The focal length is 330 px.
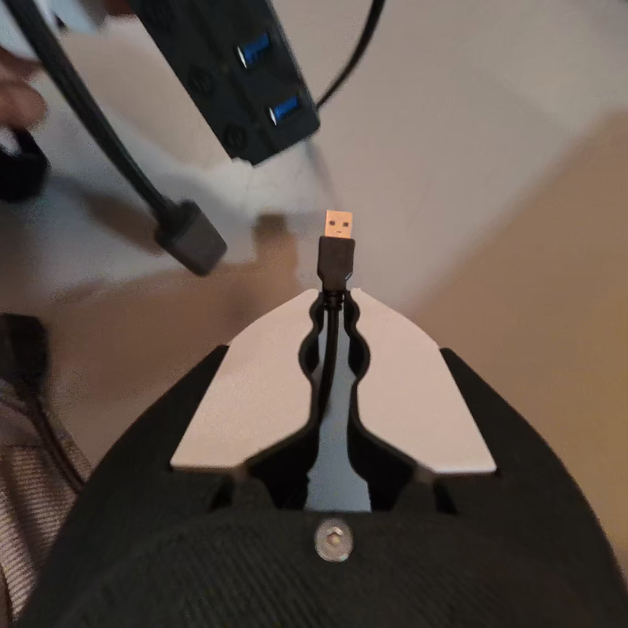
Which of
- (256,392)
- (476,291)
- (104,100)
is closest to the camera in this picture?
(256,392)

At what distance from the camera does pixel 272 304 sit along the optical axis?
0.173m

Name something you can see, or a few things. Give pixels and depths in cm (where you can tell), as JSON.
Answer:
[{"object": "pale worktop", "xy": [495, 132], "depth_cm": 20.4}, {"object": "black USB cable", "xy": [336, 259]}]

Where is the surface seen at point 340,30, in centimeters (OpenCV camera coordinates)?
(2.0, -20.2, 23.2)

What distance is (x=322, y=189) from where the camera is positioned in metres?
0.194

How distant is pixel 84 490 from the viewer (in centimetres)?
6.3

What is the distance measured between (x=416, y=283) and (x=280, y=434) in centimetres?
12.8

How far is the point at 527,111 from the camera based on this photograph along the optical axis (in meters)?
0.209

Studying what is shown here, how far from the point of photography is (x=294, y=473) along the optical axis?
7.4 centimetres

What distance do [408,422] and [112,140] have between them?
11.1 centimetres

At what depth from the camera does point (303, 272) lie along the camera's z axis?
178mm

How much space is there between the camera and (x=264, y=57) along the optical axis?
13.0 centimetres

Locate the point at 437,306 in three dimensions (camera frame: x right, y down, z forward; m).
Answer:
(0.067, -0.004, 0.170)

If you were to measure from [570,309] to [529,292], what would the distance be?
2.3 centimetres

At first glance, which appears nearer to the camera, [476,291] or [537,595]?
[537,595]

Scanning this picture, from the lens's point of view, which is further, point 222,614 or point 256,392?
point 256,392

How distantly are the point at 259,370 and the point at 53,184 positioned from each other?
192mm

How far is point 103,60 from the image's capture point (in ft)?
0.738
